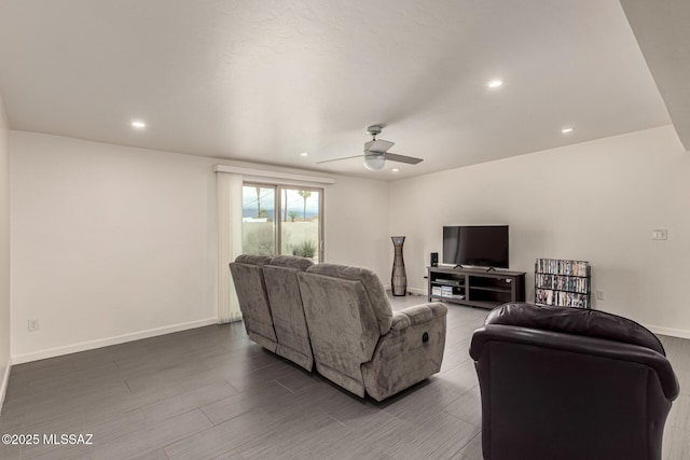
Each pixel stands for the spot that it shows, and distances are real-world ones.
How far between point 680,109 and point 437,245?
4.15 m

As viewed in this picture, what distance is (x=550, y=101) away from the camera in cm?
294

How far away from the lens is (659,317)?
12.8 feet

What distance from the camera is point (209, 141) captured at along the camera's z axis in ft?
13.5

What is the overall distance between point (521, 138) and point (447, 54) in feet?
8.46

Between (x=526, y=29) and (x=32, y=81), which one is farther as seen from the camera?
(x=32, y=81)

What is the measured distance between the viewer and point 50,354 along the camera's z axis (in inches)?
144

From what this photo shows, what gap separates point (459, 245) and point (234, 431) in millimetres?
4619

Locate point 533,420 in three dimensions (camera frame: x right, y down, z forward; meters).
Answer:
(0.89, 0.91, 1.55)

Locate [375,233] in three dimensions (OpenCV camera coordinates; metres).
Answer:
(0.67, 0.07, 7.15)

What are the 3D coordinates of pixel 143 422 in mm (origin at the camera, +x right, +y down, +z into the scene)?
(-1442, 1384, 2348)

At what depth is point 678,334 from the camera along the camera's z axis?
149 inches

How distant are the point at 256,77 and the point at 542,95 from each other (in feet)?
7.79

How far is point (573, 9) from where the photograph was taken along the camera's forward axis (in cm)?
170

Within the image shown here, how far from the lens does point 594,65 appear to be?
7.49 feet

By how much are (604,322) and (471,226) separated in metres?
4.33

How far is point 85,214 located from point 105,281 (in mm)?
839

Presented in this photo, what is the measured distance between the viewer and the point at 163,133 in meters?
3.71

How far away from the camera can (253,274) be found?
3.44m

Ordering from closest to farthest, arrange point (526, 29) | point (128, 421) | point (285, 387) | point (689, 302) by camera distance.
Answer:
point (526, 29) → point (128, 421) → point (285, 387) → point (689, 302)

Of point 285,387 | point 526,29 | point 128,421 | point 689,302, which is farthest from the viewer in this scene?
point 689,302

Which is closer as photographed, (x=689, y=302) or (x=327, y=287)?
(x=327, y=287)
